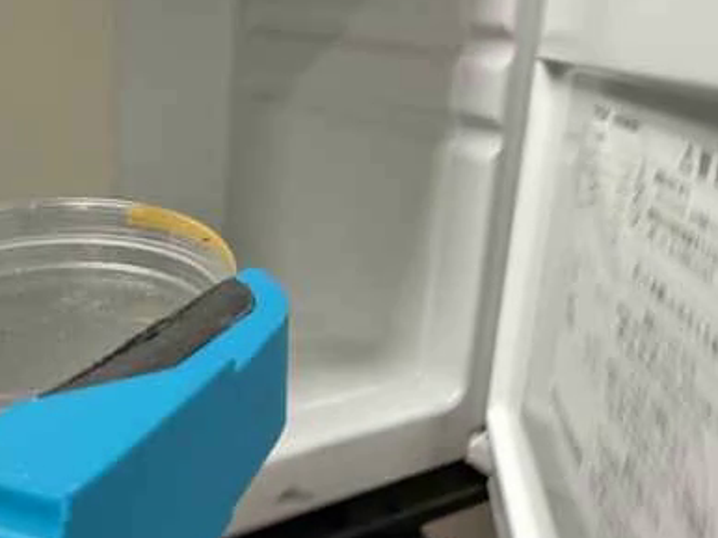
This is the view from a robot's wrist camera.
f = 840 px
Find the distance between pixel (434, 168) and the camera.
around 17.3 inches
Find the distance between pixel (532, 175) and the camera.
around 15.0 inches
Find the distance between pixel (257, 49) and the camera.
around 21.7 inches
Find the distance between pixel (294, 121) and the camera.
around 20.9 inches
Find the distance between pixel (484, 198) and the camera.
around 16.2 inches
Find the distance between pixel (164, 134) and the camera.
around 22.4 inches
